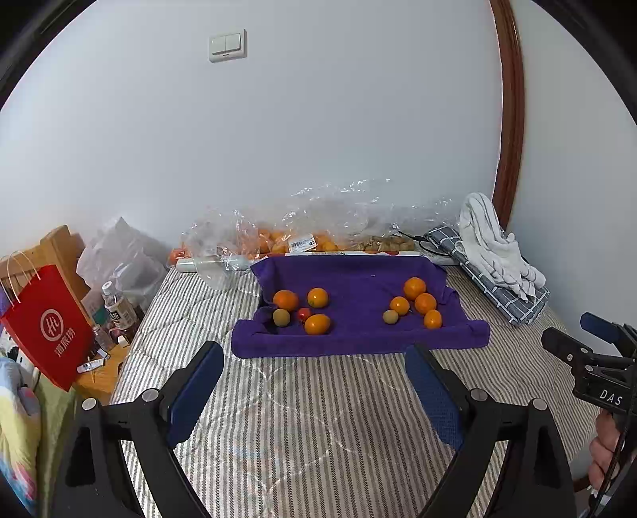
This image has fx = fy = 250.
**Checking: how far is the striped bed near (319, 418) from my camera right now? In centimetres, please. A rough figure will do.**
26

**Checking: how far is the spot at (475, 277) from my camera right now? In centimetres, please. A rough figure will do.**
44

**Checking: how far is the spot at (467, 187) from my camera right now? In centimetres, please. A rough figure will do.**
60

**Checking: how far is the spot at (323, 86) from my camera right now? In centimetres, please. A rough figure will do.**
43

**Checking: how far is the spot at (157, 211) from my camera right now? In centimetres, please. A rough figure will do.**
55

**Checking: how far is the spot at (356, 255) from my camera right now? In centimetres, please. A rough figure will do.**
48

